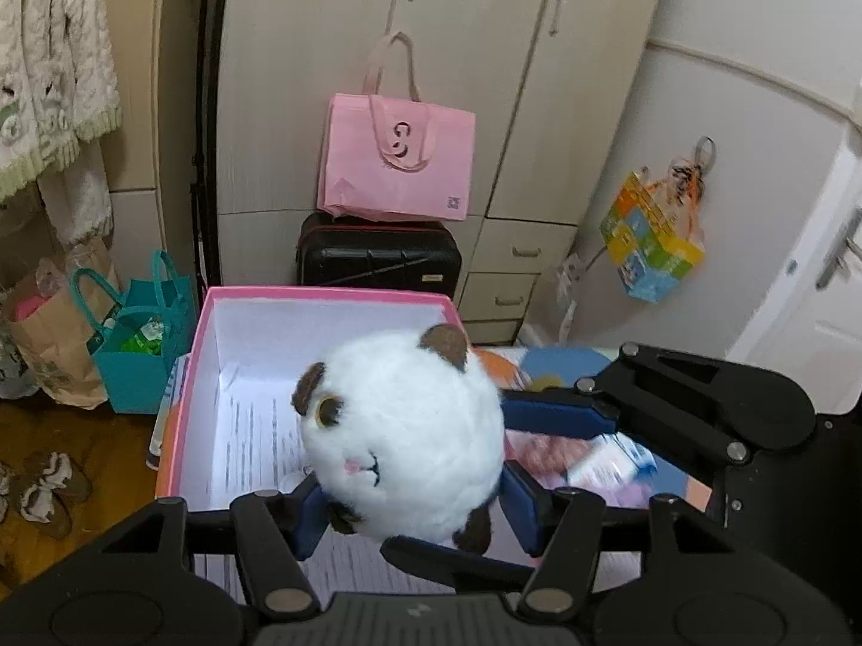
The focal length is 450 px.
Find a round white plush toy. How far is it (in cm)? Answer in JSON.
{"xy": [402, 418], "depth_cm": 12.3}
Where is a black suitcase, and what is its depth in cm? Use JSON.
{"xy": [339, 251], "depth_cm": 87.7}
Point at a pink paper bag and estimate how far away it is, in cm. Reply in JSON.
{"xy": [396, 160], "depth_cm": 85.1}
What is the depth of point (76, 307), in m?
0.749
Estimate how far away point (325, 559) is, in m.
0.298
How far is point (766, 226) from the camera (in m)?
0.657
